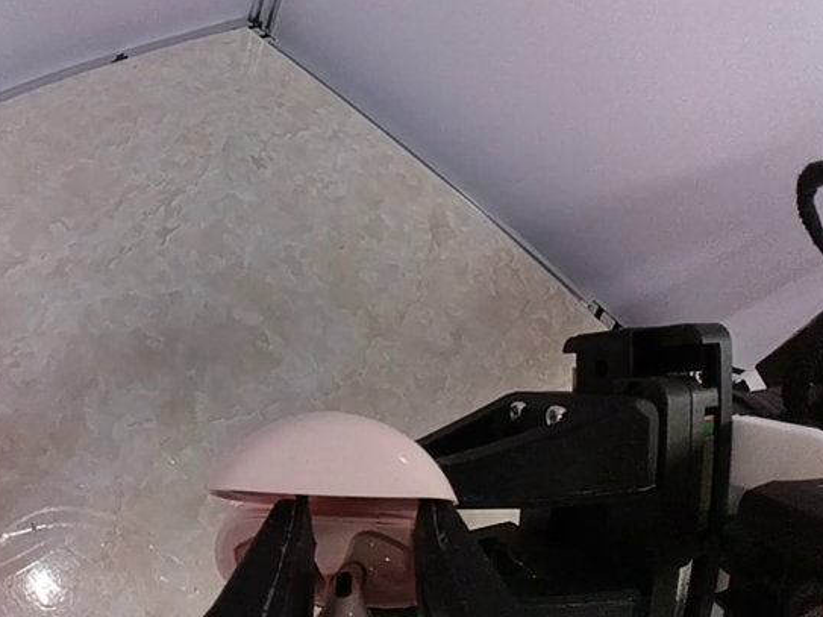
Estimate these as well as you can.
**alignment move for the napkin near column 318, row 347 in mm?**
not visible

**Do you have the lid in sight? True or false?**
true

